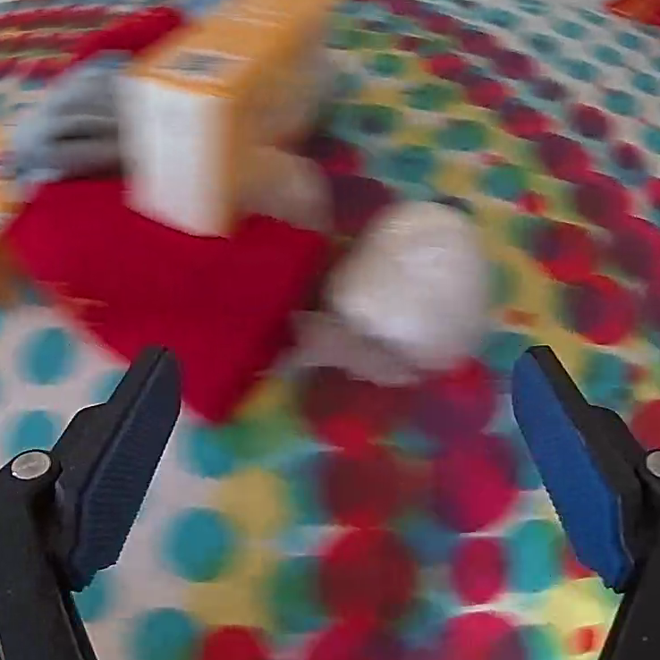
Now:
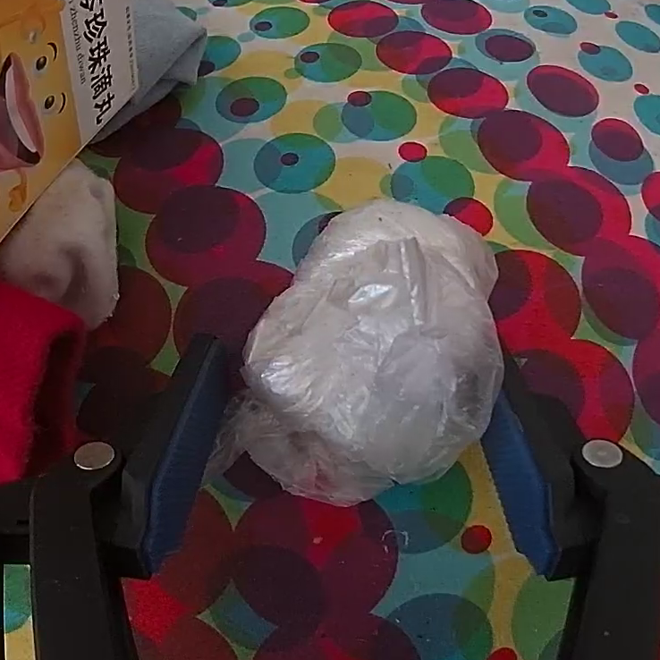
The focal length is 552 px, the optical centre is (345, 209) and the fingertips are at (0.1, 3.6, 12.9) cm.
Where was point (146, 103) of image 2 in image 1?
[313, 116]
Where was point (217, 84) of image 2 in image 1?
[349, 108]
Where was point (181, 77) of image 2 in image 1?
[328, 101]
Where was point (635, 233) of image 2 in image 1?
[638, 216]
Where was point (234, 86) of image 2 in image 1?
[362, 110]
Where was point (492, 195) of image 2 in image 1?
[545, 189]
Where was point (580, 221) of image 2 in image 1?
[601, 207]
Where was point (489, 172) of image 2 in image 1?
[543, 174]
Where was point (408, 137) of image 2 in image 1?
[488, 150]
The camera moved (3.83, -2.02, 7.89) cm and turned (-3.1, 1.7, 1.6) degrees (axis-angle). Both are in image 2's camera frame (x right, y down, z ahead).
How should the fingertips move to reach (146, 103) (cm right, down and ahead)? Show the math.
Same point in image 1: (313, 116)
Lens distortion: too large to triangulate
Depth by eye ≈ 17.1 cm
Right of the camera ≈ -6.6 cm
Down from the camera ≈ -3.5 cm
Offset = (right, down, depth) - fingertips = (-6.6, -3.5, 17.1) - (0.1, 3.6, 12.9) = (-6.7, -7.1, 4.2) cm
Is that point where the fingertips would close? no
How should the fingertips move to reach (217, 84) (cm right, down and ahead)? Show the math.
Same point in image 1: (349, 108)
Lens distortion: small
Without the rotation = (349, 108) rotated by (3.1, -1.7, -1.6) degrees = (329, 77)
Disparity in x = 329 - 217 = 112 px
Pixels from centre = 329 - 345 = -16 px
Depth = (focal length * move right - pixels from centre * move ahead) / disparity = (552 * 3.83 - (-16) * 7.89) / 112 = (2114.16 - (-126.24)) / 112 = 2240.4 / 112 = 20.0 cm
Right of the camera ≈ -4.8 cm
Down from the camera ≈ -4.7 cm
Offset = (right, down, depth) - fingertips = (-4.8, -4.7, 20.0) - (0.1, 3.6, 12.9) = (-4.9, -8.3, 7.1) cm
Is that point where the fingertips would close? no
